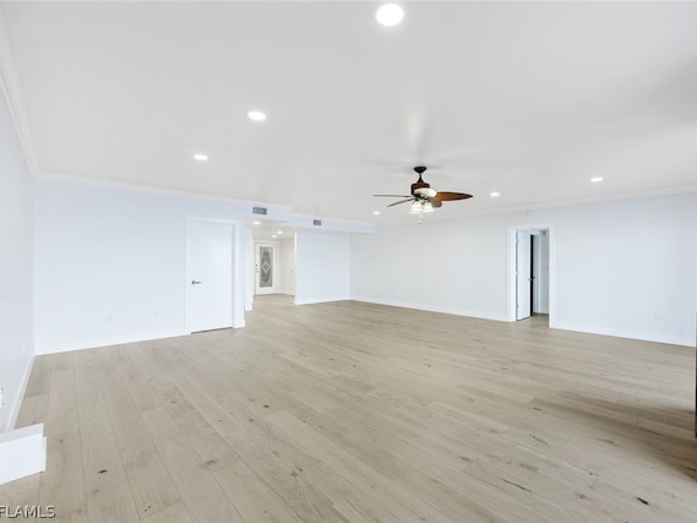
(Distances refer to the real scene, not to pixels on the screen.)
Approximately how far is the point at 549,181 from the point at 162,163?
5.20 m

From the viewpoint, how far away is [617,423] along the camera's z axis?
250 cm

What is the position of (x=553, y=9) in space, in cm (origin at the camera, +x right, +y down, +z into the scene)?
(97, -119, 149)

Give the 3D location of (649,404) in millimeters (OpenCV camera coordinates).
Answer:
(2723, 1293, 2803)

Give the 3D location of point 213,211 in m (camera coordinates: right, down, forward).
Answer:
(-2.43, -0.91, 5.94)

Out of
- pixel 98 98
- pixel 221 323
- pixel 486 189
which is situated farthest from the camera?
pixel 221 323

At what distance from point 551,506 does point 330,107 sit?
2893 mm

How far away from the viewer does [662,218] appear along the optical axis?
500 cm

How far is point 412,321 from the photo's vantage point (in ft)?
22.9

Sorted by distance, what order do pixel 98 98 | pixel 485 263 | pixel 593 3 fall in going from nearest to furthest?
pixel 593 3, pixel 98 98, pixel 485 263

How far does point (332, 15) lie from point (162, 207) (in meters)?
4.87

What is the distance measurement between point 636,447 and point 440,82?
9.38 feet

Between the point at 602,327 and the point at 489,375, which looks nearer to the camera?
the point at 489,375

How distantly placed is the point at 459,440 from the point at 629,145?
3304mm

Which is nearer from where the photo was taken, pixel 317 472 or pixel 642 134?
pixel 317 472

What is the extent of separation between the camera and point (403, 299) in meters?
9.16

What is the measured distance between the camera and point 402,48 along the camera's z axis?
179 centimetres

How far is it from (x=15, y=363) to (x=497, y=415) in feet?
13.5

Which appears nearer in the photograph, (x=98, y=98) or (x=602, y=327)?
(x=98, y=98)

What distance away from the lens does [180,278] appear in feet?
18.4

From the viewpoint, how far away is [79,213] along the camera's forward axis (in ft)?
15.6

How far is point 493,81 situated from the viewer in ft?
6.85

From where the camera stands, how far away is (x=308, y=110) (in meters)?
2.57
